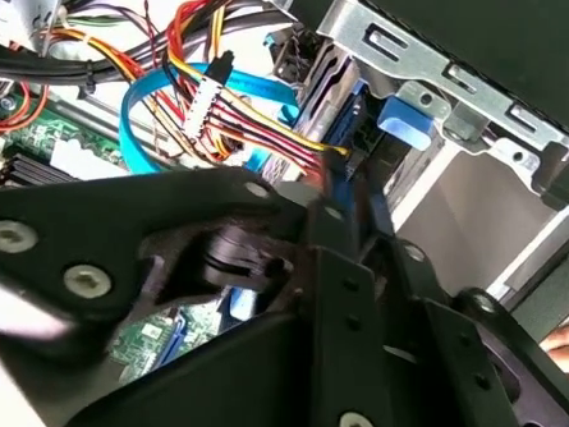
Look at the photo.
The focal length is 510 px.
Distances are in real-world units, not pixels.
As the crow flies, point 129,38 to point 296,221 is 0.222 m.
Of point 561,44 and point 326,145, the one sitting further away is point 326,145.
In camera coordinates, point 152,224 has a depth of 0.087 m.
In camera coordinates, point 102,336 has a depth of 0.069 m.
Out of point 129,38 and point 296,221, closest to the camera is point 296,221.
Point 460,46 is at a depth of 0.129 m.
